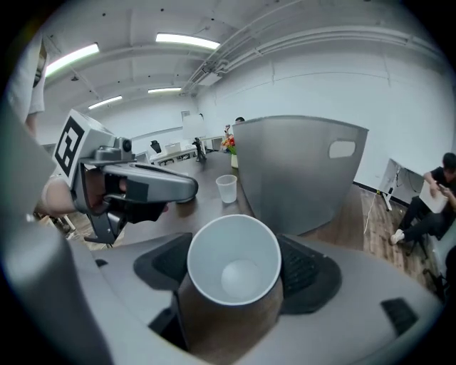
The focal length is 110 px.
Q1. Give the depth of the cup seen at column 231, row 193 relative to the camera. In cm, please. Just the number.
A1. 33.6

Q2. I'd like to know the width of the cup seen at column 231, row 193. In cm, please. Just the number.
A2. 5.5

